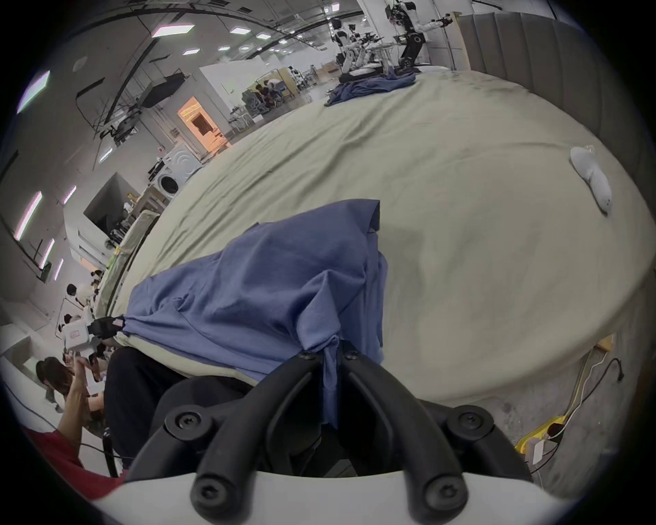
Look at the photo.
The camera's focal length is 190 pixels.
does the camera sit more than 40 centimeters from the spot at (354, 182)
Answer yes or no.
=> No.
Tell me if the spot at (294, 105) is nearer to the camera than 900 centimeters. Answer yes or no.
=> Yes.
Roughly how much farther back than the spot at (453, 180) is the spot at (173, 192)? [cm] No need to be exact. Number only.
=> 211
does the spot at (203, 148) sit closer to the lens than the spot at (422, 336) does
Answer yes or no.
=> No.
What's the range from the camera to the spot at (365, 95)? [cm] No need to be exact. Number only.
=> 50
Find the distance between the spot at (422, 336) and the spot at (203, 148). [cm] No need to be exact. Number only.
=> 864
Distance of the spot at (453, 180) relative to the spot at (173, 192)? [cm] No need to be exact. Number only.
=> 348
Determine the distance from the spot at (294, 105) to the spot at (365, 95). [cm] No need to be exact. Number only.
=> 490
